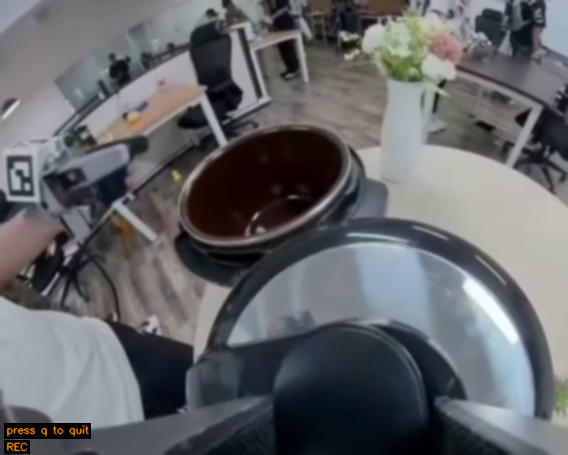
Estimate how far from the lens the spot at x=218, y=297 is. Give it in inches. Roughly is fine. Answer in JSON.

{"value_in": 18}

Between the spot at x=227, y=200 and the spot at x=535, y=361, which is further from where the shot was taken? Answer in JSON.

{"value": "spot at x=227, y=200"}

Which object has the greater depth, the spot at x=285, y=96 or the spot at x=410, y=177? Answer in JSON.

{"value": "spot at x=285, y=96"}

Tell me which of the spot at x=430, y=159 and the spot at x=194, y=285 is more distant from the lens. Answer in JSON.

{"value": "spot at x=194, y=285"}

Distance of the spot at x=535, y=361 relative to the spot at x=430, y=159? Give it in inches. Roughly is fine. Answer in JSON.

{"value_in": 24}

